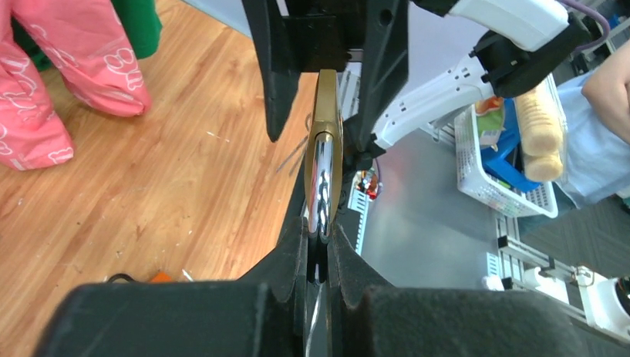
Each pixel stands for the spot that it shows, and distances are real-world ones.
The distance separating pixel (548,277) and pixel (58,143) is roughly 107.1 cm.
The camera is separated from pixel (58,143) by 45.6 cm.
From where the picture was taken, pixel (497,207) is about 85.6 cm away.
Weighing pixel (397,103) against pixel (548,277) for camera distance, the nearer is pixel (397,103).
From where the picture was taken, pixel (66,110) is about 52.1 cm away.
